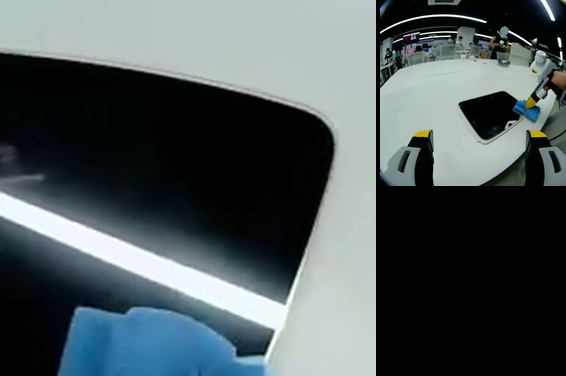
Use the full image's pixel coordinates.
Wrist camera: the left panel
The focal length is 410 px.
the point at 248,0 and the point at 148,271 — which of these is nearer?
the point at 148,271

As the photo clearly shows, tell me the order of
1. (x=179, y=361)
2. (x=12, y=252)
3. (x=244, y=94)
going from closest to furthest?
1. (x=179, y=361)
2. (x=12, y=252)
3. (x=244, y=94)

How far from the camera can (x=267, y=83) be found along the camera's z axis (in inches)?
7.40

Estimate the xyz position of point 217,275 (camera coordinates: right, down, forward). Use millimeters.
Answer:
(11, 31, 143)

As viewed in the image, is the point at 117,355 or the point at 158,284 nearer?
the point at 117,355

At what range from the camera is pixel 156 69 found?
0.200 meters

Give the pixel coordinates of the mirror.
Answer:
(102, 210)

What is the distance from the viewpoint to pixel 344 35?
19.9 cm

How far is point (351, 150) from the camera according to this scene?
0.547ft

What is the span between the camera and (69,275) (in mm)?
150

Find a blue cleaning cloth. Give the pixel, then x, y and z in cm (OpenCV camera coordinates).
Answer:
(150, 375), at (-0.9, 5.1, 10.2)

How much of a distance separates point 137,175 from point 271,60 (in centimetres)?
9.2

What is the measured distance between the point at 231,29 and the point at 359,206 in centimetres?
11.5

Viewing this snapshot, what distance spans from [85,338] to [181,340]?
0.102 ft

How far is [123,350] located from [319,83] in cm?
14.9

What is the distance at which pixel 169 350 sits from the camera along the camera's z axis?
10.7 centimetres

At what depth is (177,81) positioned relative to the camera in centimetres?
18.8

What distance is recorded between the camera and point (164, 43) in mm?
209

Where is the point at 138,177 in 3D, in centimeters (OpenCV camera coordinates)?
(-2.0, -0.4, 16.6)
